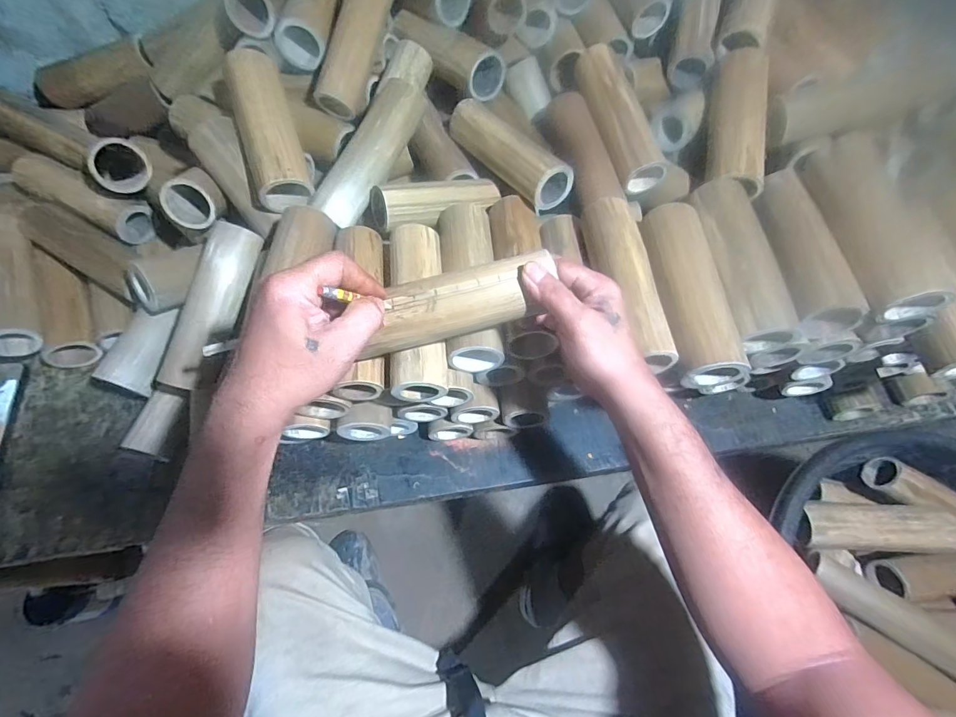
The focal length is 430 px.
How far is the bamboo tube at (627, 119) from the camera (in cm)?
50.8
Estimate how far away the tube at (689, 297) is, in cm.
41.7
